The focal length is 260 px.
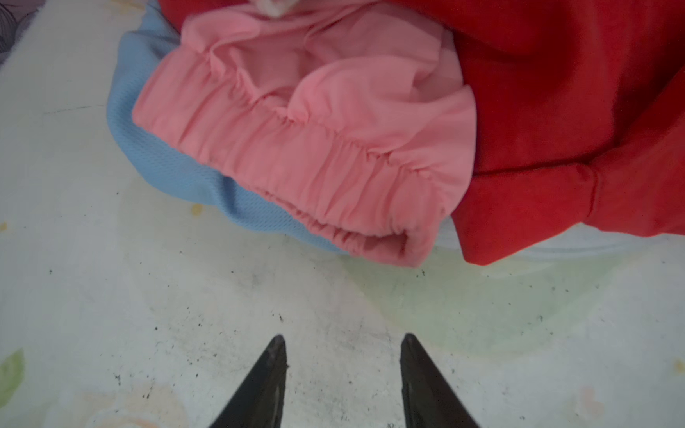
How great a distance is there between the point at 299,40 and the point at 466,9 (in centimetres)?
5.5

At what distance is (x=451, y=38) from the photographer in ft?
0.32

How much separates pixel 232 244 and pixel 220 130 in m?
0.09

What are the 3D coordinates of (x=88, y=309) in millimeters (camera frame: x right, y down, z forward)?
(-141, 49, 150)

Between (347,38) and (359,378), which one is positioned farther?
(359,378)

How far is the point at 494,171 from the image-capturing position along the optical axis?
0.357 feet

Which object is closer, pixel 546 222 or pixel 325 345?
pixel 546 222

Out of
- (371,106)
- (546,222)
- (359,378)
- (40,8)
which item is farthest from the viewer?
(40,8)

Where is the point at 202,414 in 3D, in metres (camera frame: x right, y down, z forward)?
(-0.075, 0.100, 0.145)

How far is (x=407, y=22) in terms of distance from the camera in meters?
0.09

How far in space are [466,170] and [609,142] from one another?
0.185 ft

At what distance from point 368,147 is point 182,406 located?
0.16 metres

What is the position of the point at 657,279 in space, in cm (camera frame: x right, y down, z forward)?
(19.2, 3.7, 16.0)

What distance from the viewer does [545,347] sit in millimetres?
154

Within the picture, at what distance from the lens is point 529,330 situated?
0.508 feet

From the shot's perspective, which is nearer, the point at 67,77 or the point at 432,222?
the point at 432,222

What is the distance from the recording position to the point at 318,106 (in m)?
0.08

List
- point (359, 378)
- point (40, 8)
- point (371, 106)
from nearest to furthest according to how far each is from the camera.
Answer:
1. point (371, 106)
2. point (359, 378)
3. point (40, 8)

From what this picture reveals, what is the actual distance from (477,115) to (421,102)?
3.3 cm

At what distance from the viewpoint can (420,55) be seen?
0.284 ft

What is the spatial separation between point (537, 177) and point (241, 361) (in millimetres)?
166

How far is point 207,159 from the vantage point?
2.88 inches

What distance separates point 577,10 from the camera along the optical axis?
6.9 centimetres
